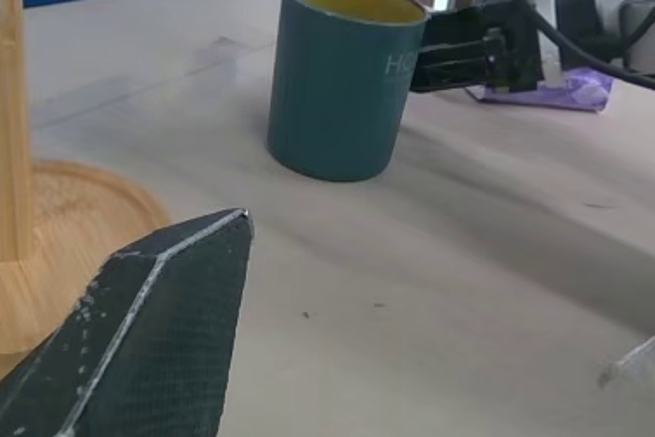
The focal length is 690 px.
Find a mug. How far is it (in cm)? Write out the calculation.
Position in the image: (340, 73)
Opposite edges: (274, 73), (409, 86)
Apparent size = √((409 − 274)² + (86 − 73)²) = 136 px
True size ≈ 7.1 cm
Depth = focal length × true size ÷ apparent size = 690 × 7.1 ÷ 136 = 36.0 cm
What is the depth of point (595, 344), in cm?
29.8
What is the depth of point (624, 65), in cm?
38.1
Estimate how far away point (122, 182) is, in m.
0.30
